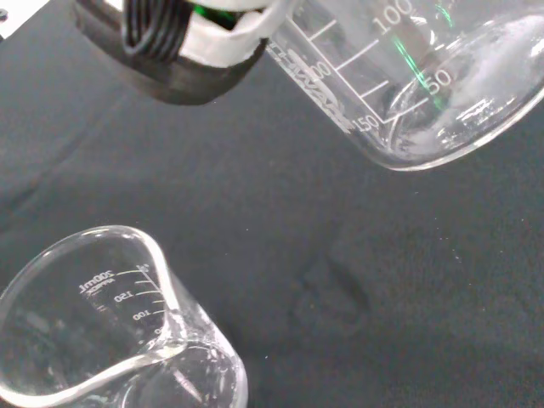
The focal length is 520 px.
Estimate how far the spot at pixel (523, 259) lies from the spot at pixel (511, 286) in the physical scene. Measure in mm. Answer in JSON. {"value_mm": 17}
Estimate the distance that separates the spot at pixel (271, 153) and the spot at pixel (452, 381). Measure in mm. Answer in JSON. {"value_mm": 186}
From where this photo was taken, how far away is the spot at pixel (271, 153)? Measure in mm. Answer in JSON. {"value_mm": 353}
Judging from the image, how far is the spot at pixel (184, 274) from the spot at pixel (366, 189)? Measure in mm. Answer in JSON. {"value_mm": 119}
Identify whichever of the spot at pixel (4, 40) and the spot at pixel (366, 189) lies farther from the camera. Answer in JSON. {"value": "spot at pixel (4, 40)"}
